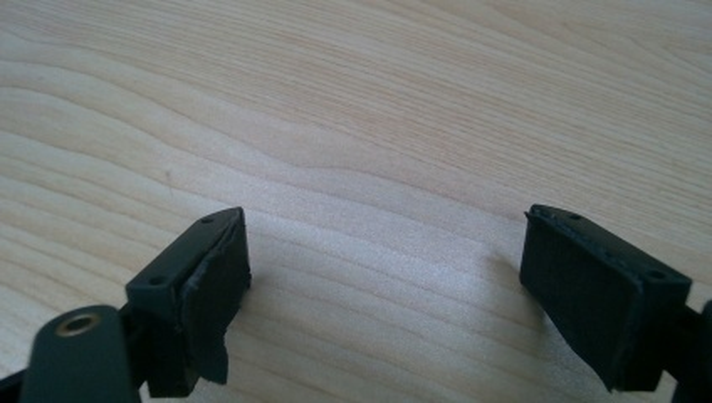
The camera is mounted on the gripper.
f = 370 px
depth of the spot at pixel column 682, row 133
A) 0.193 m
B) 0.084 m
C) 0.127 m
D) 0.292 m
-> C)
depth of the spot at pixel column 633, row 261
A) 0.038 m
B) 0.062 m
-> B)
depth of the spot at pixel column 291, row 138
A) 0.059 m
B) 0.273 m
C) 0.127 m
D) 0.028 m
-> C)
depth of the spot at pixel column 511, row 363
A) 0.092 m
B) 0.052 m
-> A)
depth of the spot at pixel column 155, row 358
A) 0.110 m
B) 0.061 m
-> B)
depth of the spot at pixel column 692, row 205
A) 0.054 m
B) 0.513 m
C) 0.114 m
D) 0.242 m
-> C)
